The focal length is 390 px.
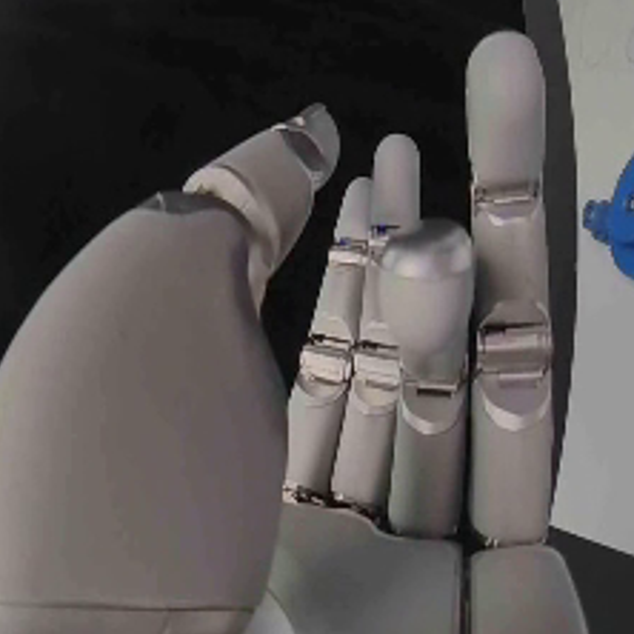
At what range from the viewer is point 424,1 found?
2.159 feet

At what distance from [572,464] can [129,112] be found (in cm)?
75.0

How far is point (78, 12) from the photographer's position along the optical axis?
66.4 cm

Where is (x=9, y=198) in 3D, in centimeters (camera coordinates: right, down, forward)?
(-60.5, -18.2, 59.7)

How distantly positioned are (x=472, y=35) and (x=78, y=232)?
0.799 m

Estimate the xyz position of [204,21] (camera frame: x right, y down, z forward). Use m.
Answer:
(-0.210, -0.465, 0.649)

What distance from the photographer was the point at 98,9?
662 mm

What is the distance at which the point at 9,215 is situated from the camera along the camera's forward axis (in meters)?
0.592

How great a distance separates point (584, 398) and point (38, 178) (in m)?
0.845

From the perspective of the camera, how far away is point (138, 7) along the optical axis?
65.9 cm

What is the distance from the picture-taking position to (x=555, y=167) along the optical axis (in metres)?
0.321

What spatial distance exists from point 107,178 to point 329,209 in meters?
0.394

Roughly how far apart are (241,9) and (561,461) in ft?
2.495

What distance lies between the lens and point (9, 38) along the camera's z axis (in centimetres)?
66.2

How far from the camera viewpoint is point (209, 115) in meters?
0.617

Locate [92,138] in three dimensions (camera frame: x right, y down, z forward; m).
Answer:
(-0.415, -0.267, 0.613)

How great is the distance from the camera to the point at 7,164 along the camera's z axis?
0.609m

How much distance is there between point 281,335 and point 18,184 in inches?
22.97
